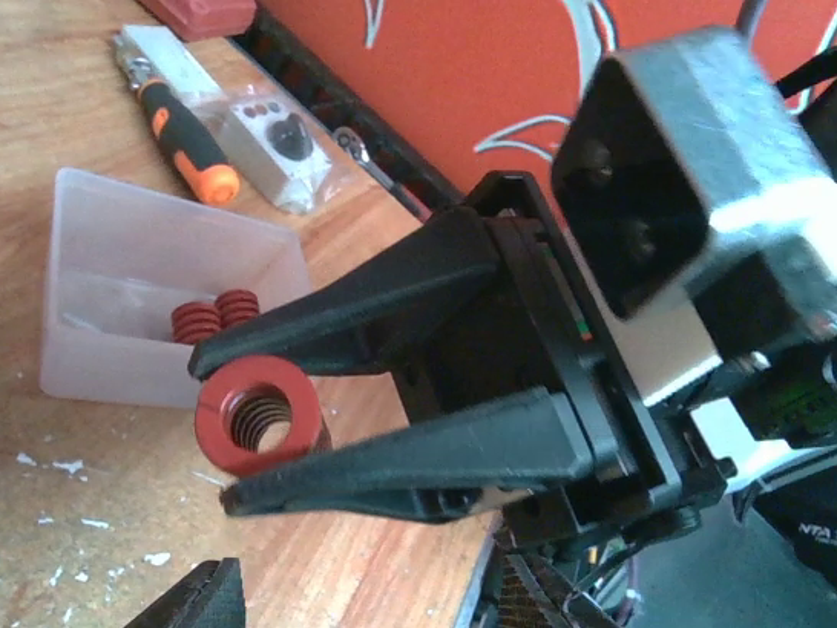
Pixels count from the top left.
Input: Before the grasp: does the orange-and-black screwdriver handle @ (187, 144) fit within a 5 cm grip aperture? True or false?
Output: true
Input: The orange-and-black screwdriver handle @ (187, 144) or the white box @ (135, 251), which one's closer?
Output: It's the white box.
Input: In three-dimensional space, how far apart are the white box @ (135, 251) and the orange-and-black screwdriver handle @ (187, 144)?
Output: I get 12.1 cm.
